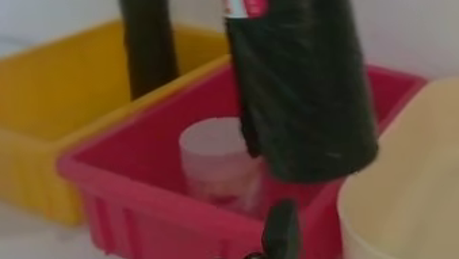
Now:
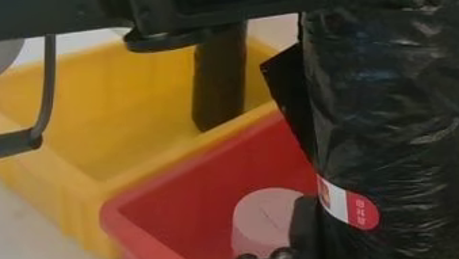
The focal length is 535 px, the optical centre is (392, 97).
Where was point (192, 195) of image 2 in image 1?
[142, 148]
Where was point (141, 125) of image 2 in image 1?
[84, 118]
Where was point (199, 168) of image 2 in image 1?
[144, 122]
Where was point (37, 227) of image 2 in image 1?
out of view
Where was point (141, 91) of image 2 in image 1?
[78, 89]
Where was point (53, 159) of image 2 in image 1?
[1, 133]
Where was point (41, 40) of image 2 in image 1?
out of view
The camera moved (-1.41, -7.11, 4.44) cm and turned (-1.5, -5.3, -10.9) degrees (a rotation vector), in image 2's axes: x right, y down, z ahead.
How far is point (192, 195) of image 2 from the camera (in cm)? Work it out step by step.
Same point in image 1: (142, 148)
Lens distortion: small
Without the rotation = (142, 148) rotated by (1.5, 5.3, 10.9) degrees = (196, 91)
Parallax in y = 91 - 195 = -104 px
Pixels from centre = 91 - 97 = -6 px
Depth = (focal length * move down - pixels from centre * move ahead) / parallax = (535 * (-7.11) - (-6) * 4.44) / (-104) = (-3803.85 - (-26.64)) / (-104) = -3777.21 / (-104) = 36.3 cm
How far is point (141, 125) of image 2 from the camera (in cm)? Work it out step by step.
Same point in image 1: (84, 118)
Lens distortion: small
Without the rotation = (84, 118) rotated by (1.5, 5.3, 10.9) degrees = (149, 52)
Parallax in y = 52 - 125 = -73 px
Pixels from centre = 52 - 97 = -45 px
Depth = (focal length * move down - pixels from centre * move ahead) / parallax = (535 * (-7.11) - (-45) * 4.44) / (-73) = (-3803.85 - (-199.8)) / (-73) = -3604.05 / (-73) = 49.4 cm
